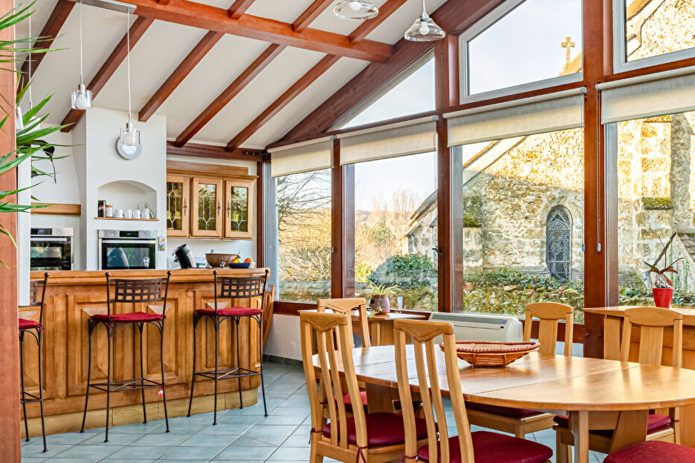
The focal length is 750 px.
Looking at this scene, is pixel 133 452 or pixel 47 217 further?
pixel 47 217

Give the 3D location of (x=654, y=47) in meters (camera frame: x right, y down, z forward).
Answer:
(2.14, -1.28, 5.08)

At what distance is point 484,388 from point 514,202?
3.59 meters

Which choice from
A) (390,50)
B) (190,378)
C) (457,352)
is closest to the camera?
(457,352)

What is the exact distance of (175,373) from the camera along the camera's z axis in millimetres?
5833

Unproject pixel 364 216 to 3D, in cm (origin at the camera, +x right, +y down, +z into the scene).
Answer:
(19, -15, 778)

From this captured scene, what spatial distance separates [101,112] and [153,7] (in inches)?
84.1

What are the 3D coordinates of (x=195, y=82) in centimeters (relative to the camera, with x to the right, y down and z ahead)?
(-147, -145, 758)

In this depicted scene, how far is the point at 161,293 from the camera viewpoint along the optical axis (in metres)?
5.42

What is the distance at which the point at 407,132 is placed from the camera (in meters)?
6.97

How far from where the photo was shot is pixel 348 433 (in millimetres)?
3222

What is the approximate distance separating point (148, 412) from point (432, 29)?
352 centimetres

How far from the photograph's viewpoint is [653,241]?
506 cm

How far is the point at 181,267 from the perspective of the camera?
22.6 ft

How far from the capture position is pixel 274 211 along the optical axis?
361 inches

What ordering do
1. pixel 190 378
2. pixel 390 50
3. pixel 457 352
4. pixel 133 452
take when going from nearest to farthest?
pixel 457 352
pixel 133 452
pixel 190 378
pixel 390 50

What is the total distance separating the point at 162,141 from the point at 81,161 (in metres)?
0.83

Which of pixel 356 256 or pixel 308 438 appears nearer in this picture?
pixel 308 438

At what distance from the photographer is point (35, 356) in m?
5.22

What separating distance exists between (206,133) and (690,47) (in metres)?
5.41

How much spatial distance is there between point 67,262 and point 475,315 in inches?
167

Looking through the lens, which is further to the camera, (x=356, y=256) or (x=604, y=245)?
(x=356, y=256)

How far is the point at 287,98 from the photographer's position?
26.1ft
